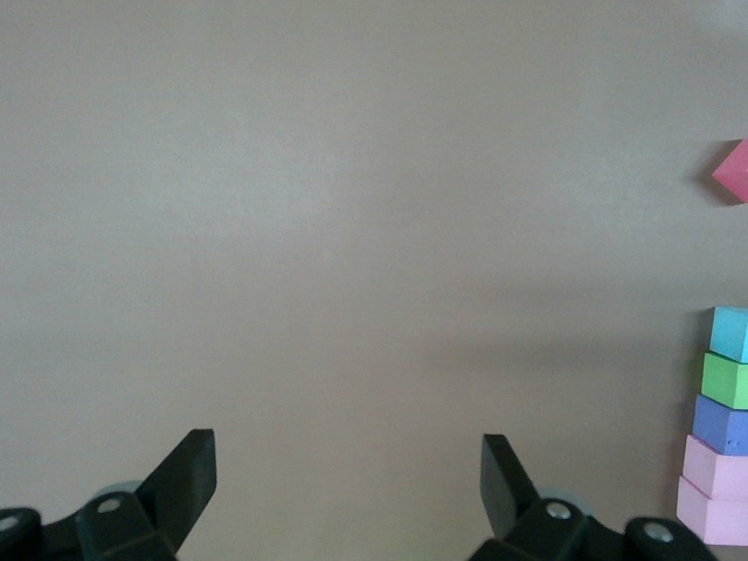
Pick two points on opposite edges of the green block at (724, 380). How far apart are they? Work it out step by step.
Real size: about 6.1 cm
Opposite edges: (724, 358), (724, 404)
Apparent size = 404 - 358 = 46 px
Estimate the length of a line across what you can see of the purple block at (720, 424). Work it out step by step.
Real size: about 6.5 cm
Opposite edges: (720, 403), (720, 452)
Apparent size = 452 - 403 = 49 px
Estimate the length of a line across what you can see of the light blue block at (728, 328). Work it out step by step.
Real size: about 6.4 cm
Opposite edges: (728, 307), (728, 357)
Apparent size = 357 - 307 = 50 px
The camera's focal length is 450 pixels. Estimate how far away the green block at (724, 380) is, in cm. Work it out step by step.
Depth = focal length * real size / apparent size = 450 * 6.1 / 46 = 59.7 cm
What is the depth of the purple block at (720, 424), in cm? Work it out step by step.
Depth = focal length * real size / apparent size = 450 * 6.5 / 49 = 59.7 cm
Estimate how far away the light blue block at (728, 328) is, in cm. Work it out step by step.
Depth = focal length * real size / apparent size = 450 * 6.4 / 50 = 57.6 cm
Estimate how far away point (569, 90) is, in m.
0.59
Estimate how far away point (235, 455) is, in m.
0.67
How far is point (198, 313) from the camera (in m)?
0.64
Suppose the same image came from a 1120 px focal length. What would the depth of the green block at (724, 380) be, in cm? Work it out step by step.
Depth = focal length * real size / apparent size = 1120 * 6.1 / 46 = 148.5 cm
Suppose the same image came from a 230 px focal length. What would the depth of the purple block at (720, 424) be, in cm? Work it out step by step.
Depth = focal length * real size / apparent size = 230 * 6.5 / 49 = 30.5 cm
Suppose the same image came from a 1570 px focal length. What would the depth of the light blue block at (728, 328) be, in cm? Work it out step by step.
Depth = focal length * real size / apparent size = 1570 * 6.4 / 50 = 201.0 cm
